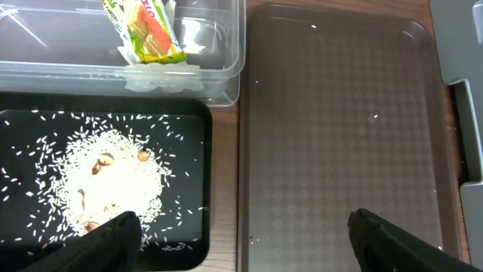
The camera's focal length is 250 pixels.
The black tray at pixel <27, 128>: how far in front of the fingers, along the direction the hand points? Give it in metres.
0.196 m
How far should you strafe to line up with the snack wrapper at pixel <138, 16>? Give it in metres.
left by 0.108 m
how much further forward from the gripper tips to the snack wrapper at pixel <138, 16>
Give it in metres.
0.208 m
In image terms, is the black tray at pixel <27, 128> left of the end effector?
yep
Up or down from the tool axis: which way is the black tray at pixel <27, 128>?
down
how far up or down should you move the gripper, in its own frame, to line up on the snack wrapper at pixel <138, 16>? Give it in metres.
up by 0.073 m
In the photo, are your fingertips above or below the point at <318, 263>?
above
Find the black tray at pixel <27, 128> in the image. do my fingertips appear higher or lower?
lower
